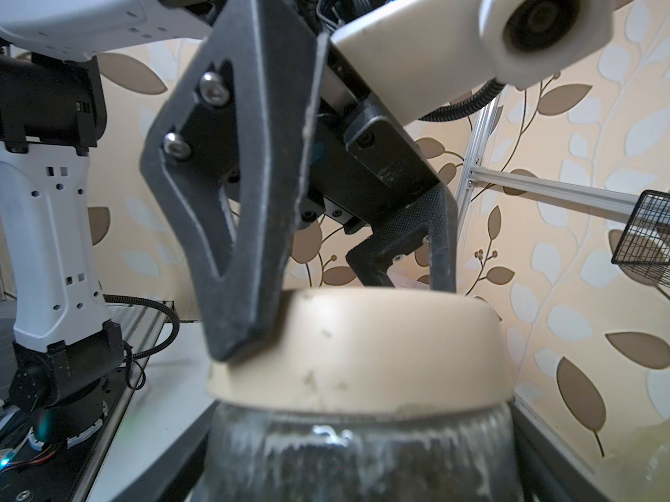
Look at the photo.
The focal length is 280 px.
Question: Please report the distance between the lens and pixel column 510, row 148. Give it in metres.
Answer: 0.685 m.

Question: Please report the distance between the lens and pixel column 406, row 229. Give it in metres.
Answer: 0.146 m.

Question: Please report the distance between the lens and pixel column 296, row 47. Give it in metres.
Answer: 0.076 m.

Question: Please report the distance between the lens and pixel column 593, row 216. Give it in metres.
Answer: 0.495 m.

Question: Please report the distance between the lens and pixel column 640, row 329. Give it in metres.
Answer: 0.421 m.

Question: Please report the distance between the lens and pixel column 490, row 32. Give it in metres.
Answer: 0.094 m.

